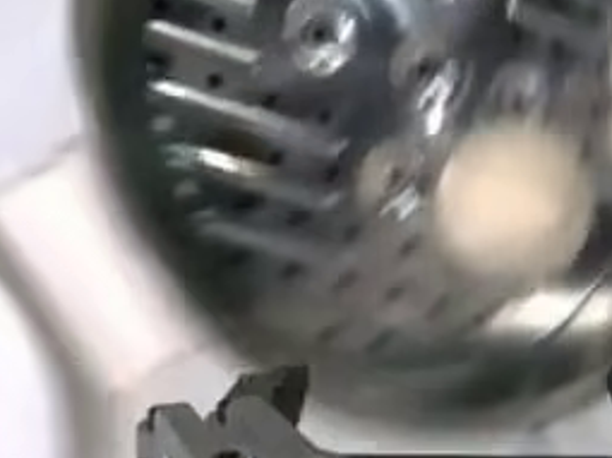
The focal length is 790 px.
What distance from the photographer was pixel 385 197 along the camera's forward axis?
1.164 feet

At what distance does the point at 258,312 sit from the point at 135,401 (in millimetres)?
183

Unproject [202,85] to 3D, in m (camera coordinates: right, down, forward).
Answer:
(-0.042, -0.060, 0.334)

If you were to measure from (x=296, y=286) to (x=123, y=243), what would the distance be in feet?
0.30

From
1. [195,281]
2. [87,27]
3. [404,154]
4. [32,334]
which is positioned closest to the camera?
[87,27]

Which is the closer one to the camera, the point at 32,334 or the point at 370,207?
the point at 370,207

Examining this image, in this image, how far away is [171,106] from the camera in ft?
1.09

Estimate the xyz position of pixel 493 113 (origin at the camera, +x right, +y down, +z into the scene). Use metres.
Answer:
(0.089, -0.055, 0.364)

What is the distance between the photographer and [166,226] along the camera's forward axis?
312 mm

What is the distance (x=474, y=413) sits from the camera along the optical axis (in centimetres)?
29.5

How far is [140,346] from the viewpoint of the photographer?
28.8cm

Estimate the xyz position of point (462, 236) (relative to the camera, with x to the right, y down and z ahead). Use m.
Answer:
(0.073, 0.003, 0.361)

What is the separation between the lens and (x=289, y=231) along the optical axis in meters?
0.35

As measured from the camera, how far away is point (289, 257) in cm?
34.6

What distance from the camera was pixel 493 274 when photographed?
363 mm

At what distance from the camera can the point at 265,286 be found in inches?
13.53

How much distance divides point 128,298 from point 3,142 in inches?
8.46

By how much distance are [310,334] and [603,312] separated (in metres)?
0.13

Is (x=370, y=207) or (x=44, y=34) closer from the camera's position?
(x=370, y=207)

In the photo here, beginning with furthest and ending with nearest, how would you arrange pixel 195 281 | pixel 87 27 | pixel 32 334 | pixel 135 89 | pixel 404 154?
1. pixel 32 334
2. pixel 404 154
3. pixel 135 89
4. pixel 195 281
5. pixel 87 27

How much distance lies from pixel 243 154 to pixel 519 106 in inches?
5.27

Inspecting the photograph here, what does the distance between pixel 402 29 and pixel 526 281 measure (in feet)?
0.43

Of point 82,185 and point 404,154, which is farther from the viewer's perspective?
point 404,154
